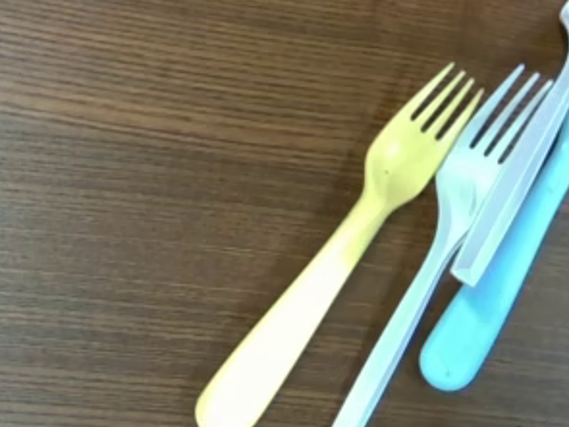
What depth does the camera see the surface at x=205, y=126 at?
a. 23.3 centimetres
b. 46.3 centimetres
a
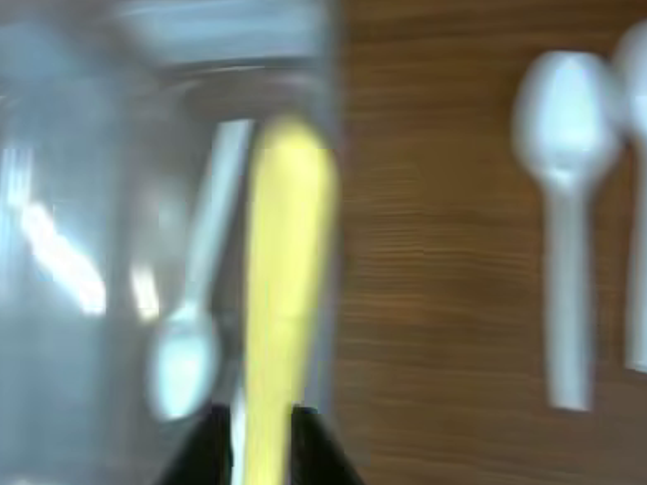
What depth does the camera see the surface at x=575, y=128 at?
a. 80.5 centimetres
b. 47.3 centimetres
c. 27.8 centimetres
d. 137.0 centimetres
c
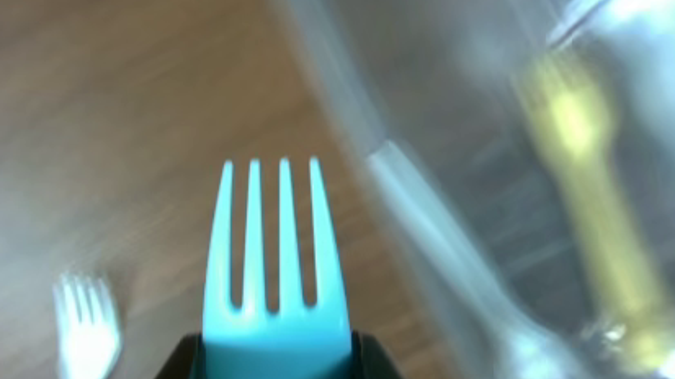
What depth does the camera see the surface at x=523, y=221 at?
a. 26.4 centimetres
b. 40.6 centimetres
a
